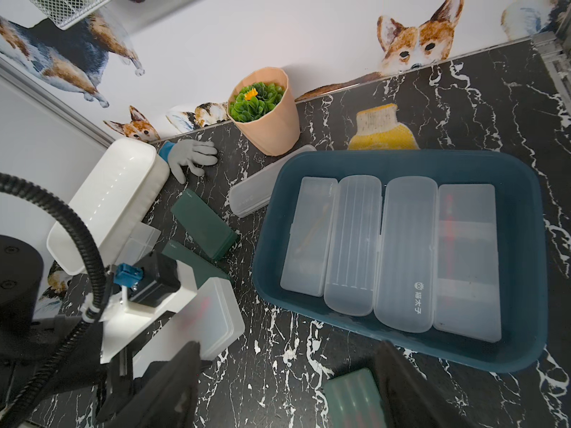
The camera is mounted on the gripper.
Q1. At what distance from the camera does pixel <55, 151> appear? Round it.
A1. The depth is 0.72 m.

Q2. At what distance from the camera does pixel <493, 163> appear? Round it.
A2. The depth is 0.32 m.

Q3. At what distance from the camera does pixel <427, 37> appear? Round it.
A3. The depth is 0.49 m.

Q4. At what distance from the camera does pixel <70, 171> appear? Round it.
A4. The depth is 0.75 m.

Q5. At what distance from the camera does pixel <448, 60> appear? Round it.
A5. The depth is 0.48 m.

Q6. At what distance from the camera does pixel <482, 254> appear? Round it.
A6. The depth is 0.31 m.

